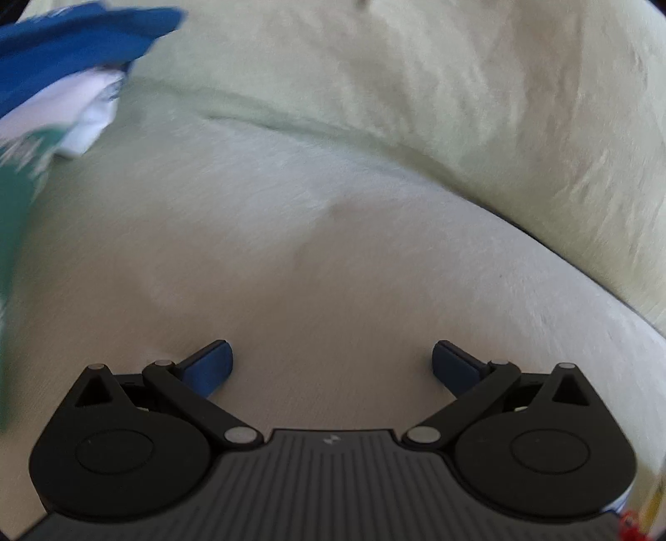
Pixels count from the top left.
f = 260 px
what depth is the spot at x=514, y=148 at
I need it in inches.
9.5 in.
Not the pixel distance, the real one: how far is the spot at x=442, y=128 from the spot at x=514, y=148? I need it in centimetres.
9.3 cm.
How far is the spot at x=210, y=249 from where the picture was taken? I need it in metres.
0.192 m.
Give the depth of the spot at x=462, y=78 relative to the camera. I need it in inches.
8.4 in.
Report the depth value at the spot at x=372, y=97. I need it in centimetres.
26.1 cm.
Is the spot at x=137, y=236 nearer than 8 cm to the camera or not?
No.
